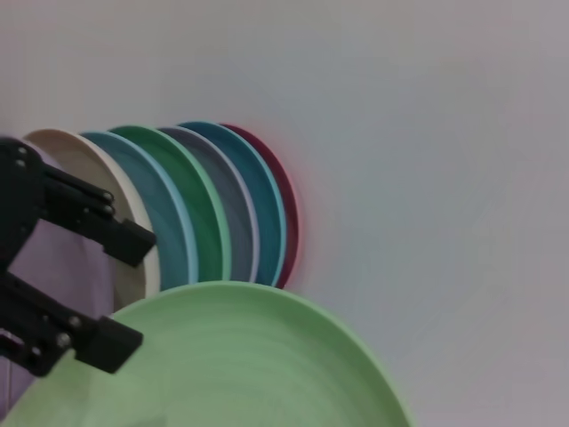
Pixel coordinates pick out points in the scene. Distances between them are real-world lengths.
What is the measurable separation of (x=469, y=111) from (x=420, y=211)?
0.287 ft

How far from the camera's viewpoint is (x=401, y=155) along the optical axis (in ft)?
1.485

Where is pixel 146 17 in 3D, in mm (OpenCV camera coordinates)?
(-152, -208, 571)

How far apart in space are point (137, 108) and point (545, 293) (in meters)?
0.441

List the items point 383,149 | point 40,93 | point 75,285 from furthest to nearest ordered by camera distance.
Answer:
point 40,93, point 383,149, point 75,285

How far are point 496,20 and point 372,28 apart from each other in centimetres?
9.8

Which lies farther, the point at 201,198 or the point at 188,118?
the point at 188,118

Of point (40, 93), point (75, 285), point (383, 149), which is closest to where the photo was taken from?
point (75, 285)

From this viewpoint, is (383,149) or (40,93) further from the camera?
(40,93)

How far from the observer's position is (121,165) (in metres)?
0.388

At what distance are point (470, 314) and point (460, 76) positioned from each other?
0.190 m

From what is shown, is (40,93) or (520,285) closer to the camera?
(520,285)

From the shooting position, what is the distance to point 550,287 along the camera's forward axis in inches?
16.10

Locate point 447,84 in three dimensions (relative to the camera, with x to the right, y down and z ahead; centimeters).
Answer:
(12.5, -10.4, 43.2)

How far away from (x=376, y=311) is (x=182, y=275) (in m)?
0.193

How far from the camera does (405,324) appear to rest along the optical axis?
465 millimetres

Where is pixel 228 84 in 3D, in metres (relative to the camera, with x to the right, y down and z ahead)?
(-0.061, -0.129, 0.532)

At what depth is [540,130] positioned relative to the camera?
0.405 meters

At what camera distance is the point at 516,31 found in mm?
407

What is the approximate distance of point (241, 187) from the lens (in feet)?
1.401

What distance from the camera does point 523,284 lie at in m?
0.416

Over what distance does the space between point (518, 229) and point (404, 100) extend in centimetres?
13.7

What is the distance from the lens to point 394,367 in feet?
1.561
